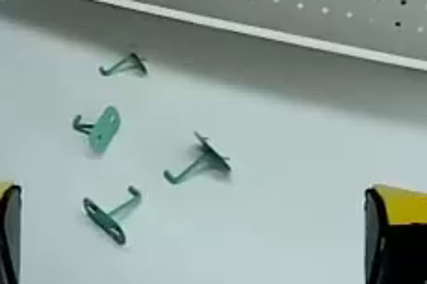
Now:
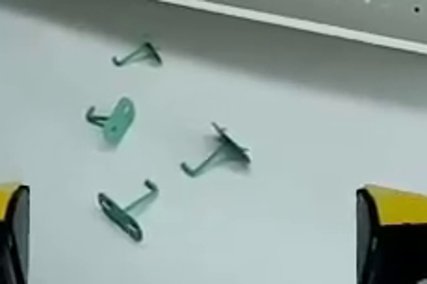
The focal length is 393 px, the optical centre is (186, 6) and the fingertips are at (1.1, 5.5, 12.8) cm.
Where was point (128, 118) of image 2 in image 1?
[113, 127]
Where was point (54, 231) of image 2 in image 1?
[42, 234]
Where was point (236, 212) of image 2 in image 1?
[220, 220]
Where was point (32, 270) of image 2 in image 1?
[23, 269]
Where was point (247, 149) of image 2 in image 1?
[228, 158]
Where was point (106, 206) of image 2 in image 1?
[91, 211]
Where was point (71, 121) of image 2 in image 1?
[58, 129]
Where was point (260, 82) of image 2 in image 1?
[243, 93]
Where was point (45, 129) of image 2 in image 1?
[33, 137]
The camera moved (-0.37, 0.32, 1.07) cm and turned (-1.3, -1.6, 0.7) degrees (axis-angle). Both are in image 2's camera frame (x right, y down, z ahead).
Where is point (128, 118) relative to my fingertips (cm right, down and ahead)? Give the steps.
Match in image 1: (113, 127)
Lens distortion: small
Corrected for the turn = (113, 127) rotated by (1.3, 1.6, -0.7) degrees = (126, 118)
Shift in x = 126 − 128 = -2 px, too small to triangulate
Depth by eye ≈ 31.9 cm
Right of the camera ≈ -4.9 cm
Down from the camera ≈ 9.5 cm
From the fingertips = (right, down, depth) − fingertips = (-4.9, 9.5, 31.9) − (1.1, 5.5, 12.8) = (-6.0, 4.0, 19.1) cm
Is that point where the fingertips would close? no
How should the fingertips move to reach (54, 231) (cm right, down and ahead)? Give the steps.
Match in image 1: (42, 234)
Lens distortion: too large to triangulate
Depth by eye ≈ 24.1 cm
Right of the camera ≈ -9.6 cm
Down from the camera ≈ 16.4 cm
From the fingertips = (right, down, depth) − fingertips = (-9.6, 16.4, 24.1) − (1.1, 5.5, 12.8) = (-10.7, 10.9, 11.3) cm
Is that point where the fingertips would close? no
